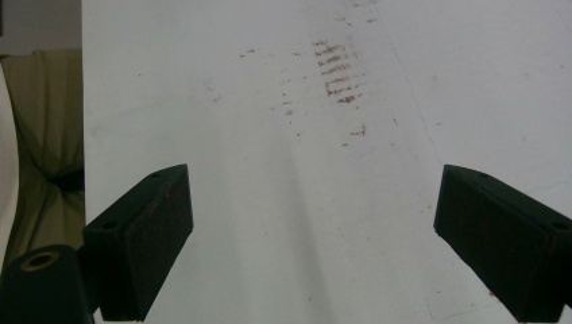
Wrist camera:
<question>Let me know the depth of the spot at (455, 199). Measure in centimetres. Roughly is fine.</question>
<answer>9</answer>
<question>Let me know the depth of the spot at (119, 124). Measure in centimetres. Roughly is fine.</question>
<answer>26</answer>
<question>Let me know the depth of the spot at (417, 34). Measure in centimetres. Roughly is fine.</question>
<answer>29</answer>
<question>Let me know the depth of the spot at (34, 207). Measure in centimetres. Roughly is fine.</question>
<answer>34</answer>
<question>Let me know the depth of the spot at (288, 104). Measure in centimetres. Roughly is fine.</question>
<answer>27</answer>
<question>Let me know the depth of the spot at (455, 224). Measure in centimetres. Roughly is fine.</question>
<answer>9</answer>
